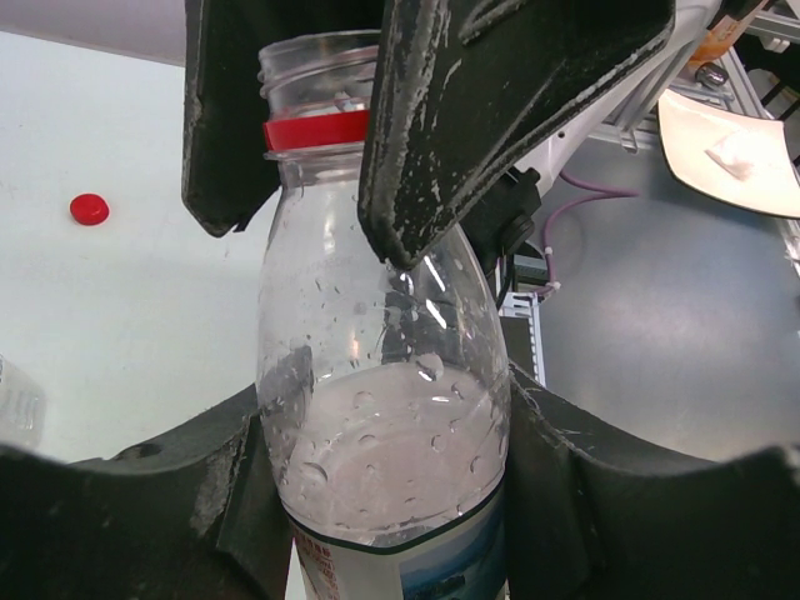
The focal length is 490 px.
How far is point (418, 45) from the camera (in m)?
0.071
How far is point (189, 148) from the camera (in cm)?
10.7
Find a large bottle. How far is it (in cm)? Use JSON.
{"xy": [381, 381], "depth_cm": 9.0}
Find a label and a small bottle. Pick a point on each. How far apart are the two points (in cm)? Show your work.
Label: pixel (456, 563), depth ≈ 9.6 cm
Small bottle: pixel (20, 394), depth ≈ 34.7 cm
Gap in the image plane ≈ 28.6 cm
Depth gap = 34.7 − 9.6 = 25.1 cm
Total distance = √(gap in the image plane² + depth gap²) = √(28.6² + 25.1²) = 38.1 cm
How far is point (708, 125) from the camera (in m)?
0.746
